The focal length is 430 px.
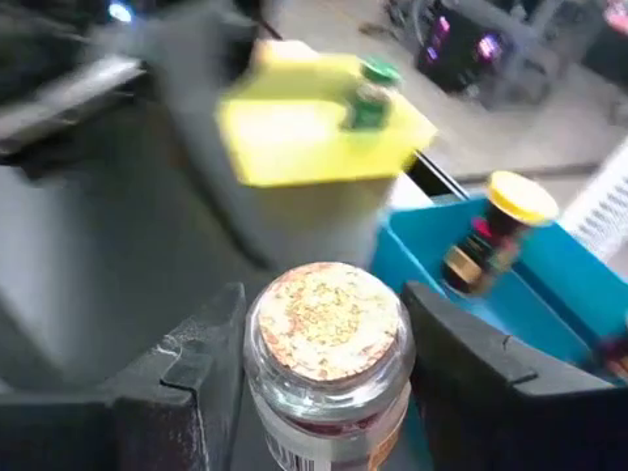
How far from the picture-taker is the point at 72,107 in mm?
126

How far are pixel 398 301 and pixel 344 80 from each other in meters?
0.568

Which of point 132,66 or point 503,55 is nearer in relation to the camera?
point 132,66

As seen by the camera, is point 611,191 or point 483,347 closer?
point 483,347

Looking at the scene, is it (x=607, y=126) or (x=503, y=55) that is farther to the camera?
(x=607, y=126)

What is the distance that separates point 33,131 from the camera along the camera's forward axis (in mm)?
123

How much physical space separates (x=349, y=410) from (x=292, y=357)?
0.050ft

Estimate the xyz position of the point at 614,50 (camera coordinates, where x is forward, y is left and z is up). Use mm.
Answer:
(3895, -2657, 1641)

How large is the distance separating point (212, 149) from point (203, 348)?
2.70 inches

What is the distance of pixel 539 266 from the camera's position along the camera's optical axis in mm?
432

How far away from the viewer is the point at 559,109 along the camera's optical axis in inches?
142.87

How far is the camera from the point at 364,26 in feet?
12.403

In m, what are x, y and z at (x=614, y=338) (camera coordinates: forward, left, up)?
(0.292, -0.199, -0.068)

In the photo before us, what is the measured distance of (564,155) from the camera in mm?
2973

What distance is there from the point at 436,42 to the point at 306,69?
3.143 metres

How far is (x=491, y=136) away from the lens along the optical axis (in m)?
2.887

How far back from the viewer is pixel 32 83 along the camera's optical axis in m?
0.119

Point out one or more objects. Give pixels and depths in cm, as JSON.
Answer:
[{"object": "pink-lidded spice jar", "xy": [329, 346], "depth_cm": 8.3}]
